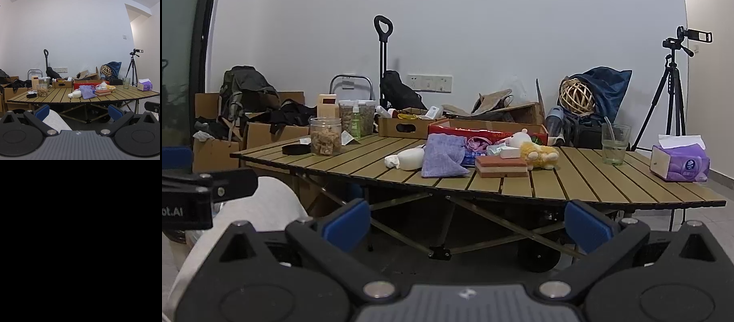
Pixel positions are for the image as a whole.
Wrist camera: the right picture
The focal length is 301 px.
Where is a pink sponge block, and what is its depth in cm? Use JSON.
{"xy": [501, 165], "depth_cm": 60.7}
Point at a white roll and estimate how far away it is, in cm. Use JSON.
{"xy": [408, 159], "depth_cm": 61.5}
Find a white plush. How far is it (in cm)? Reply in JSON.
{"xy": [518, 140], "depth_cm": 70.4}
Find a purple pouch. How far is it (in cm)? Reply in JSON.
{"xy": [442, 159], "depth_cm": 59.5}
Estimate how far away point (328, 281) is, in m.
0.054
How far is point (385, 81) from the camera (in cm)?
140.1
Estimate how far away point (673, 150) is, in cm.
57.9
